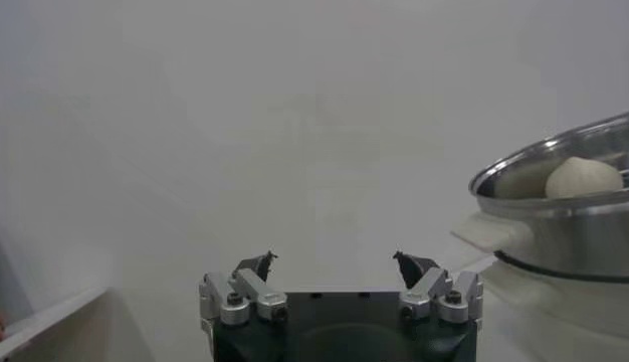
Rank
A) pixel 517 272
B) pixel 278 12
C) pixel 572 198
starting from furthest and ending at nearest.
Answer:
pixel 278 12, pixel 517 272, pixel 572 198

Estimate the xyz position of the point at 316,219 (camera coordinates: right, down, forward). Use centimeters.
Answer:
(0.3, 7.7, 65.5)

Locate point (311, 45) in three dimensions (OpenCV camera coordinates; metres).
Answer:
(-0.004, -0.247, 0.607)

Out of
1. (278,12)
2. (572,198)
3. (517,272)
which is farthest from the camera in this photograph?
(278,12)

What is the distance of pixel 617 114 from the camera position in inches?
24.19

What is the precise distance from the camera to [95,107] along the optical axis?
0.625 meters

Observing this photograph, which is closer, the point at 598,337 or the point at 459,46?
the point at 598,337

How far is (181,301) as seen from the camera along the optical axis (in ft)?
2.228

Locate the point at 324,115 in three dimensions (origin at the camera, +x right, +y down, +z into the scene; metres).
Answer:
(0.018, -0.124, 0.625)

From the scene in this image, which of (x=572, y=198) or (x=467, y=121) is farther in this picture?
(x=467, y=121)

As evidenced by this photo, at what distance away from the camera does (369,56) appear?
608 millimetres

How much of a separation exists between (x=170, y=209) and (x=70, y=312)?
0.248 m

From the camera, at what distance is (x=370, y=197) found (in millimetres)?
647

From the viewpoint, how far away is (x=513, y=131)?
0.622 m

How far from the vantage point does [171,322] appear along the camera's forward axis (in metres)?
0.686

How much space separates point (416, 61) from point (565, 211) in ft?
1.396

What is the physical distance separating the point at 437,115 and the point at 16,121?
2.623 feet

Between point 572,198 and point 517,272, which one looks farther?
point 517,272

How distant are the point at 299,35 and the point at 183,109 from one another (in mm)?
257

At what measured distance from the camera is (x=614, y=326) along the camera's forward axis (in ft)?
0.870

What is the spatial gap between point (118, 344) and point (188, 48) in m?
0.620

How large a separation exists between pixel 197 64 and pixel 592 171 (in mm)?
626

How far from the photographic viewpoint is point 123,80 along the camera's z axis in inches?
24.35
